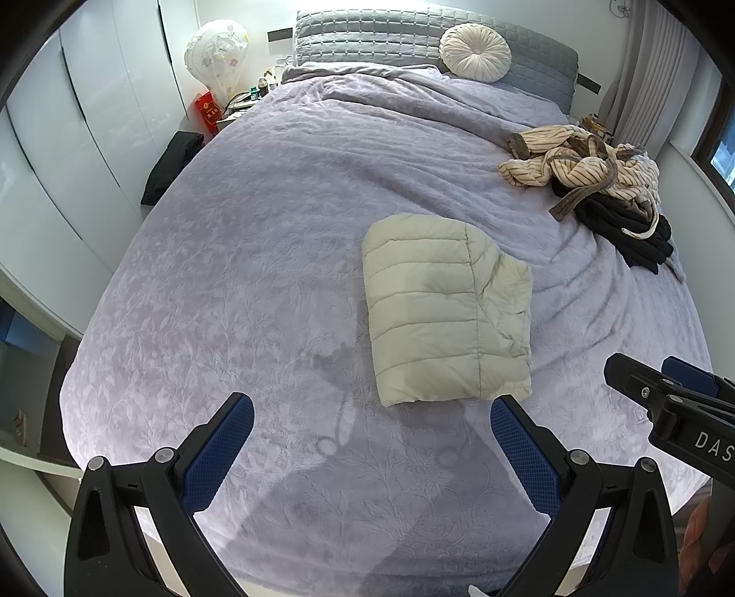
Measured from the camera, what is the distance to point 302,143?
2.509ft

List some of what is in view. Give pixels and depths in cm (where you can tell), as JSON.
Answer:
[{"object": "striped cream garment", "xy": [578, 157], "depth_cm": 58.4}, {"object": "lilac bedspread", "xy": [257, 256], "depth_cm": 53.0}, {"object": "cream quilted puffer jacket", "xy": [443, 308], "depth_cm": 36.7}, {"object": "round white cushion", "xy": [474, 53]}]

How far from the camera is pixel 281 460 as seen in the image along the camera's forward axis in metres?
0.345

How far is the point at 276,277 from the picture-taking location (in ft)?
1.658

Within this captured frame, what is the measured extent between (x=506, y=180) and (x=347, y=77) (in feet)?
3.002

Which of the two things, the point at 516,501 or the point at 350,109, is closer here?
the point at 516,501

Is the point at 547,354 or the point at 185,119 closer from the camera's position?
the point at 547,354

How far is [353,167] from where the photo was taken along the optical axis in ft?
2.213

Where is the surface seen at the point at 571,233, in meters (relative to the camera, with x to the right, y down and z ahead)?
(0.531, -0.207, 0.591)

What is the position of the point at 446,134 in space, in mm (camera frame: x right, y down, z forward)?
(271, -618, 831)

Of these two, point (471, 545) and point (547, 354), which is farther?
point (547, 354)

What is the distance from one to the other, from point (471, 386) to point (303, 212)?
0.493m

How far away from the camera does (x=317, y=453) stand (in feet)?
1.159

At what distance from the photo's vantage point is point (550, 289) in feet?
1.540

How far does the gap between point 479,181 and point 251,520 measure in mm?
880

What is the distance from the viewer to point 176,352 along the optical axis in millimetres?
420

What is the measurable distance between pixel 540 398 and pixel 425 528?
0.266 metres

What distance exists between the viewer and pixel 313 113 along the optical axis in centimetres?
90.5
